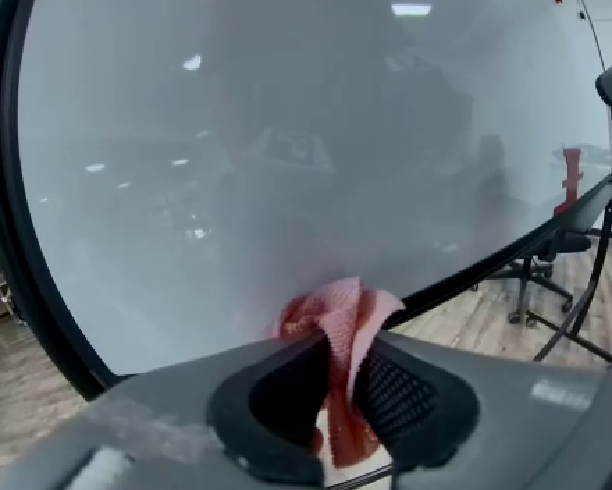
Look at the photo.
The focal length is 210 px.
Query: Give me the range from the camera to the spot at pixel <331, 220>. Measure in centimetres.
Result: 10.8 cm
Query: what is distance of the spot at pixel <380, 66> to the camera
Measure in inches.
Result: 3.4 in
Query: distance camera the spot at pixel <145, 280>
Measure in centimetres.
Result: 9.8 cm
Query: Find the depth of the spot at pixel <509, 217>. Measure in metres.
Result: 0.138 m
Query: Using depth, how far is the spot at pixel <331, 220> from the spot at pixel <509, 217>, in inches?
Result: 6.9 in
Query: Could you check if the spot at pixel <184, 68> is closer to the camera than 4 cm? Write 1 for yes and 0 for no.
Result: 0
